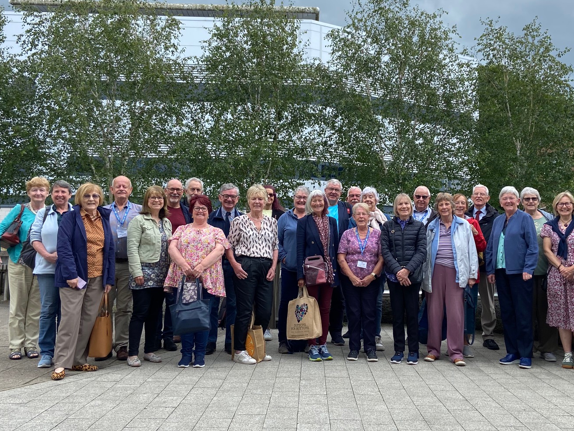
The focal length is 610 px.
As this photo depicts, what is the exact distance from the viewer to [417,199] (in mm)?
7800

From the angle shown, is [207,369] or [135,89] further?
[135,89]

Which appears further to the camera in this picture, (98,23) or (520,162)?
(520,162)

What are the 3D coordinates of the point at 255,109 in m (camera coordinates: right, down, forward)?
(-1.02, -3.54, 20.57)

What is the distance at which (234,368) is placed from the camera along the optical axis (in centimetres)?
675

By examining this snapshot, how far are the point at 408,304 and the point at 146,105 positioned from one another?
15.1 m

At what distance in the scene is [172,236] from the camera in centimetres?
696

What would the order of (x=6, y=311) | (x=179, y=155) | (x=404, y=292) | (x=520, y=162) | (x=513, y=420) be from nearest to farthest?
(x=513, y=420), (x=404, y=292), (x=6, y=311), (x=179, y=155), (x=520, y=162)

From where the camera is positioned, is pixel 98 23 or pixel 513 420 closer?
pixel 513 420

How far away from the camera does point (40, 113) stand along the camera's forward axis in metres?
19.2

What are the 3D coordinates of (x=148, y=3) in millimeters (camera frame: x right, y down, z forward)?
(-4679, -7220, 21229)

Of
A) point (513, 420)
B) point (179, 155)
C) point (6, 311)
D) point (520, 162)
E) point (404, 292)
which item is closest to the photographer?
point (513, 420)

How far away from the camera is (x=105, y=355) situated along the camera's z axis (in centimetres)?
699

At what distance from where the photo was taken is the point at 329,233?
7506 millimetres

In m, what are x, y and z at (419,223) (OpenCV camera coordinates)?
(1.58, 0.09, 7.17)

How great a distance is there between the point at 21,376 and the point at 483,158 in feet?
58.5

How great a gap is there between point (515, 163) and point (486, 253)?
16.8 m

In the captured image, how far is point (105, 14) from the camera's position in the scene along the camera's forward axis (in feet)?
64.6

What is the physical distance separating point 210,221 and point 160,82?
1303 centimetres

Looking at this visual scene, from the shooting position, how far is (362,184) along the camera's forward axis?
70.7 feet

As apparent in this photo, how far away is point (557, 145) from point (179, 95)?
48.2ft

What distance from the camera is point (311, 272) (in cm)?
723

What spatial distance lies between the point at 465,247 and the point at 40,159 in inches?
611
